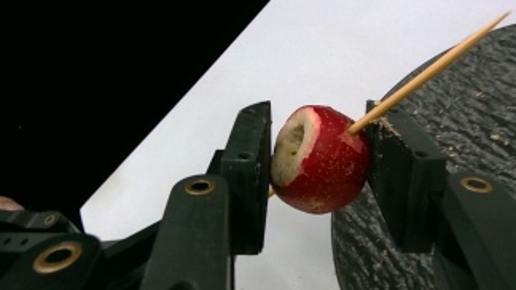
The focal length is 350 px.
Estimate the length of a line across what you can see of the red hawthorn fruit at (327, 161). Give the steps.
True size ≈ 2.6 cm
Endpoints: (275, 152), (366, 168)
Size in the image = √((366 - 275)² + (168 - 152)²) = 92 px
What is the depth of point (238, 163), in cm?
7.4
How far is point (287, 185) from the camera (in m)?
0.093
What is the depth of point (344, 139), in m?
0.092
